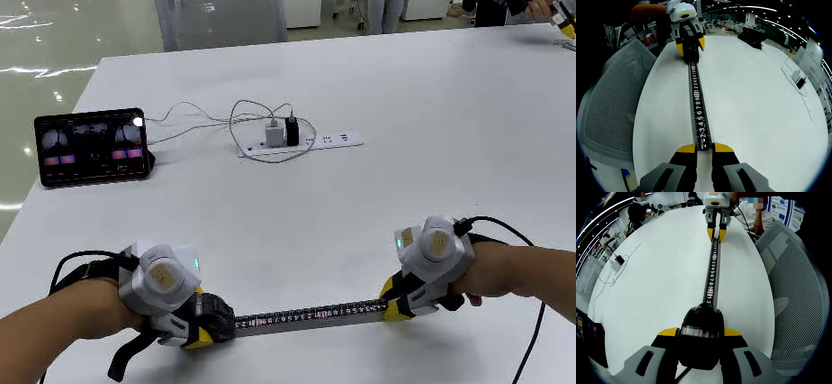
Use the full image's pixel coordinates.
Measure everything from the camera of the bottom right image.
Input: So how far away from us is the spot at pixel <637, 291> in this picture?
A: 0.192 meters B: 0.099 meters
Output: A: 0.192 meters
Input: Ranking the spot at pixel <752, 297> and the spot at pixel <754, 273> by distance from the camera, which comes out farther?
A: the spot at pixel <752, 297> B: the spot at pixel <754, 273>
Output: B: the spot at pixel <754, 273>
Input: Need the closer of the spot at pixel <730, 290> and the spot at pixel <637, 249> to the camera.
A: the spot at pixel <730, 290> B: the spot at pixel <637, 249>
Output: A: the spot at pixel <730, 290>
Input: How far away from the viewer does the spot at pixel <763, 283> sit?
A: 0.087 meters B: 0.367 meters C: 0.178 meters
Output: C: 0.178 meters
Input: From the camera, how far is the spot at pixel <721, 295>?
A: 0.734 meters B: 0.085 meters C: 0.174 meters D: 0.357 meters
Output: C: 0.174 meters
